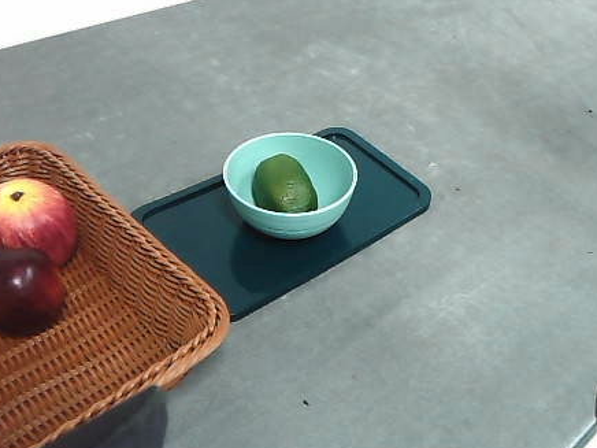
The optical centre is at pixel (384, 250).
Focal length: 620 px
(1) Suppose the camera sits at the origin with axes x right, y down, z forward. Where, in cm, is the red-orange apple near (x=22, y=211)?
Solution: (-27.3, -2.9, 47.3)
